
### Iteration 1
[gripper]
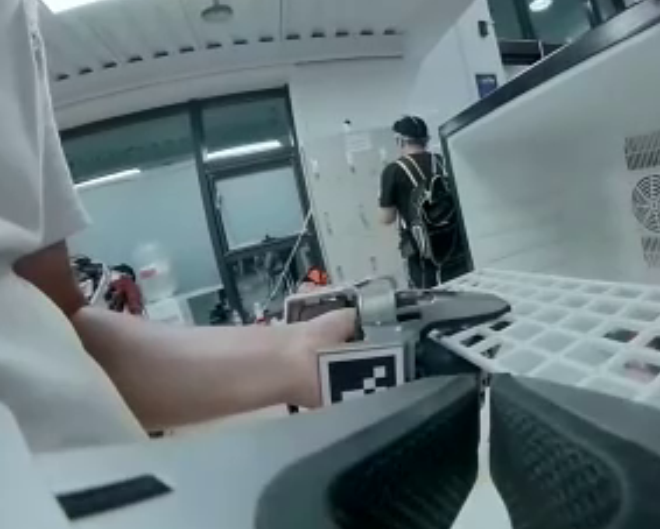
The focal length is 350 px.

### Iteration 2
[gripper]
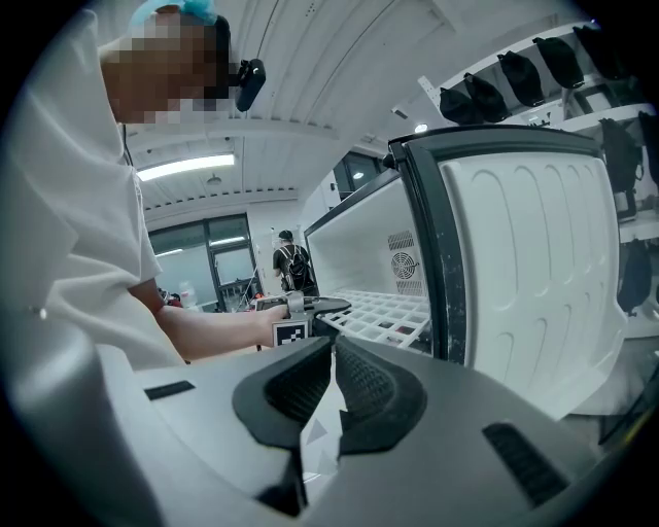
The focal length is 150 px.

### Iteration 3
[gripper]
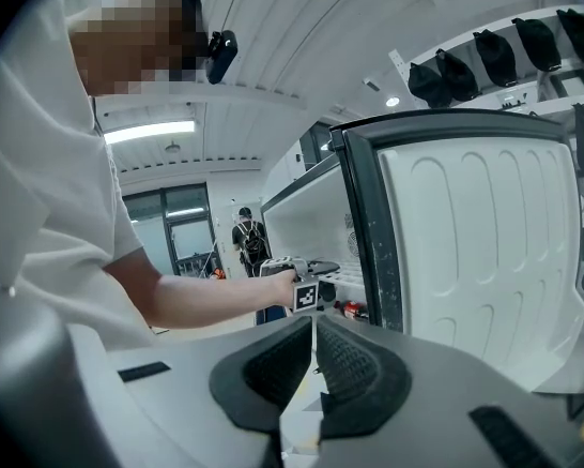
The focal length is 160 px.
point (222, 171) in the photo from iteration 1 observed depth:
3.39 m
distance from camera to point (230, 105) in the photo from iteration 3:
1.70 m
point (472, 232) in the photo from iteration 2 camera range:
0.11 m
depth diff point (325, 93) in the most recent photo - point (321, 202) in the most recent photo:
1.16 m
